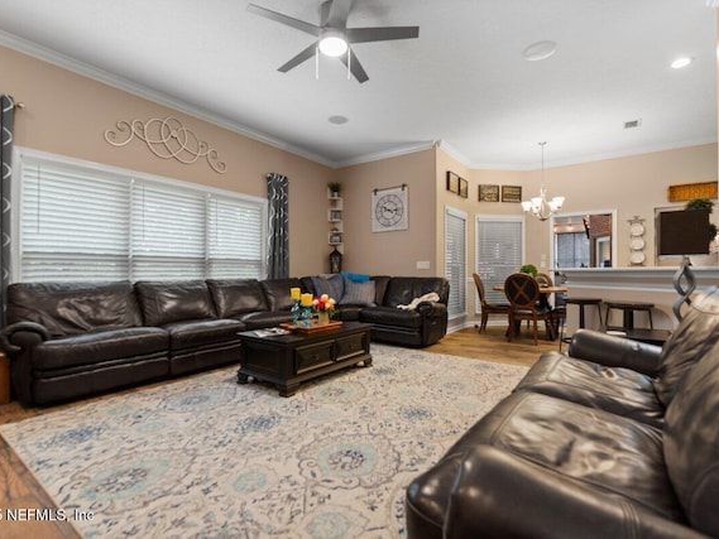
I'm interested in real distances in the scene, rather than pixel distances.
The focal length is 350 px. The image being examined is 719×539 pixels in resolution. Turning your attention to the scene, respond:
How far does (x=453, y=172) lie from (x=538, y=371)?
477 cm

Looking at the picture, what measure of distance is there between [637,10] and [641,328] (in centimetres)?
271

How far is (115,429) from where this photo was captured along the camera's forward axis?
222cm

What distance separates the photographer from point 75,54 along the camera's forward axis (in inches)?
131

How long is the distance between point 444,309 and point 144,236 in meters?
3.85

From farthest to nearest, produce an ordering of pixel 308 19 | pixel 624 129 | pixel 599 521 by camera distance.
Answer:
pixel 624 129, pixel 308 19, pixel 599 521

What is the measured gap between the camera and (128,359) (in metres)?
2.94

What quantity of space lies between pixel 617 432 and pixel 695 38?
377 cm

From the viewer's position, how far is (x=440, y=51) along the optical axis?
323 cm

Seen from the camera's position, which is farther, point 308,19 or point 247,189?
point 247,189

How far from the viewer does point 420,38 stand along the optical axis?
306cm

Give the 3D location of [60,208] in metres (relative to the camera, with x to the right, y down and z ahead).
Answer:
(-2.91, -0.59, 3.42)

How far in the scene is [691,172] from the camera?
5.34 metres

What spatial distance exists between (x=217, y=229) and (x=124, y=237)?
114 centimetres

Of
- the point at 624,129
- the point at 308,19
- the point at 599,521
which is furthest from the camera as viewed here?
the point at 624,129

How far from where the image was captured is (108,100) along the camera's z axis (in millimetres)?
3683

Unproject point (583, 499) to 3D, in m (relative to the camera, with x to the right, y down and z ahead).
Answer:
(0.39, 0.40, 0.61)

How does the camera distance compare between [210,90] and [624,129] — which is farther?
[624,129]

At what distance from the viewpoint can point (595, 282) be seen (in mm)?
3953

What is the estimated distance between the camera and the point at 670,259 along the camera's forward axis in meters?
5.51

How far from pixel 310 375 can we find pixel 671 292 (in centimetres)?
352

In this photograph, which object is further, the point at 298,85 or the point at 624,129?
the point at 624,129

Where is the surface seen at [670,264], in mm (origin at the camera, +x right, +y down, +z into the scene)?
(4735, -77, 5386)
